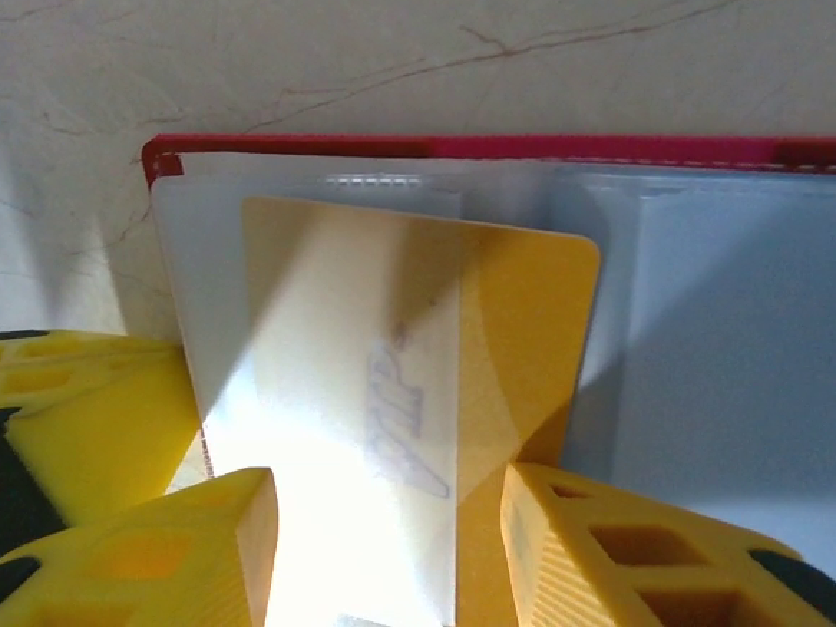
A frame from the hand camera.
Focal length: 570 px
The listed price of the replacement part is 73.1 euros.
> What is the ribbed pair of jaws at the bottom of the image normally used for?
The jaws are normally used for gripping and holding objects.
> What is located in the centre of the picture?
A flat yellowish-tan card with rounded corners is located in the centre of the picture.
> If I'm the end effector, what's the offset to the gold-tan credit card at pixel column 407, row 355 from my fingertips? Measure in cm. Round it.
right by 0 cm / up by 2 cm / forward by 1 cm
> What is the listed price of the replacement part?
The listed price of the replacement part is 73.1 euros.
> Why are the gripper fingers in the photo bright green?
The gripper fingers are not green; they are yellow.
